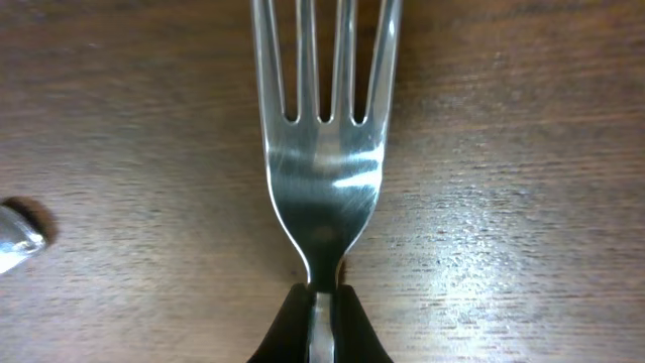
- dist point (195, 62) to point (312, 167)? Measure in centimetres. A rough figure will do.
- That's roughly 4 centimetres.
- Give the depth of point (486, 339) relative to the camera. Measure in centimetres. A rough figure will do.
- I'd say 10 centimetres.
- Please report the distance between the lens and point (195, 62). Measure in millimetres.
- Close to 74 millimetres.
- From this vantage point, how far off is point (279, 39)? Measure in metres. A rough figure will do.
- Roughly 0.07 metres.
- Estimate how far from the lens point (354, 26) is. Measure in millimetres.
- Point (354, 26) sits about 66 millimetres away.
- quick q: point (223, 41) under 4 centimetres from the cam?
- no
